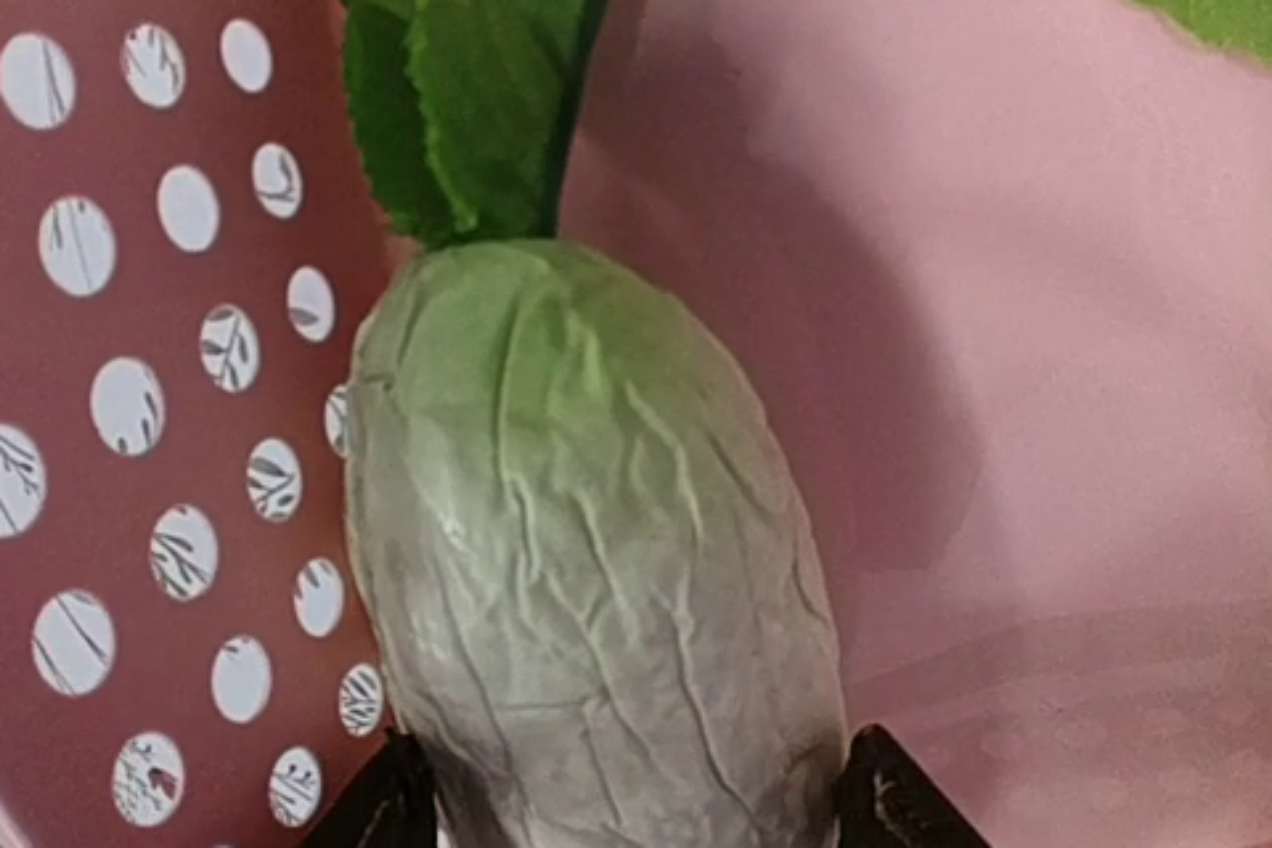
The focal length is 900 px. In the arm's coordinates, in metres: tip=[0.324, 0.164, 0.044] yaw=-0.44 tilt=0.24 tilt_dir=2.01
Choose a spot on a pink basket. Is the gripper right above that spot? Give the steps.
Pink basket: at (1061, 282)
Going straight down, the gripper lands at: (633, 771)
Gap right in the picture ≈ 0.049 m
Gap up in the picture ≈ 0.049 m
Picture right, in the arm's axes = (cos(yaw), sin(yaw)) = (cos(-0.44), sin(-0.44)) = (0.905, -0.426)
Picture up, in the arm's axes = (-sin(yaw), cos(yaw)) = (0.426, 0.905)
Move = gap right × picture right + gap up × picture up = 0.049 × (0.905, -0.426) + 0.049 × (0.426, 0.905) = (0.065, 0.023) m
Goal = tip + move = (0.324, 0.164) + (0.065, 0.023) = (0.389, 0.187) m
Length of the move = √(0.065² + 0.023²) = 0.069 m
Lined up (within 0.02 m)? 0.069 ≥ 0.02, so no
